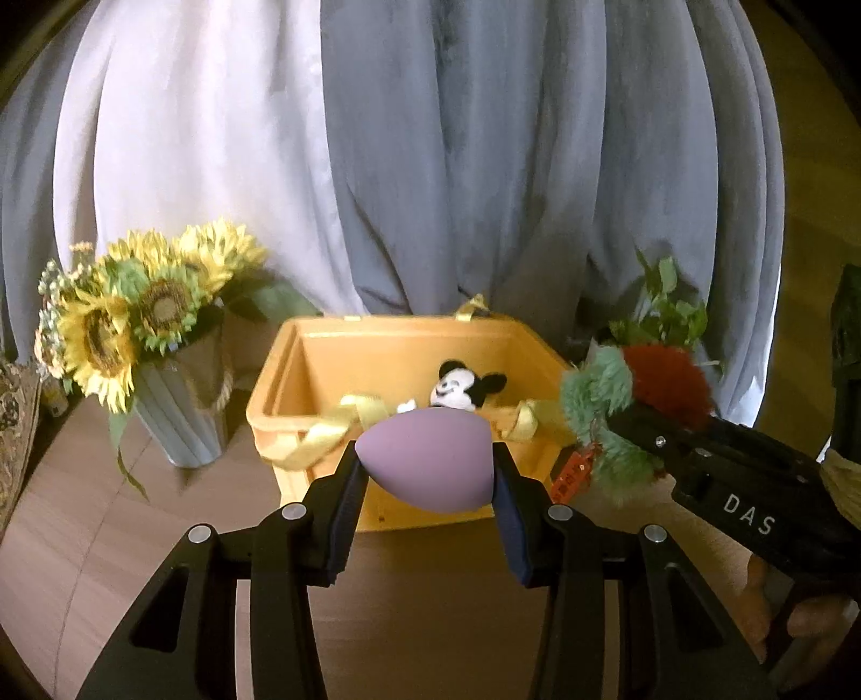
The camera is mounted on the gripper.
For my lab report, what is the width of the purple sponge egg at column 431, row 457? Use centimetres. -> Just about 4.3 centimetres.
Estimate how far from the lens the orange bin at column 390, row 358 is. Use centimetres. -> It's 38.9 centimetres away.
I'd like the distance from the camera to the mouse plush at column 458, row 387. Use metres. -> The camera is 0.360 metres from the mouse plush at column 458, row 387.
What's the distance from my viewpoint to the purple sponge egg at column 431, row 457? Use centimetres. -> The depth is 10.0 centimetres.
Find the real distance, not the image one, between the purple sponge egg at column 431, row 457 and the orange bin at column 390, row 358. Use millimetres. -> approx 295 millimetres
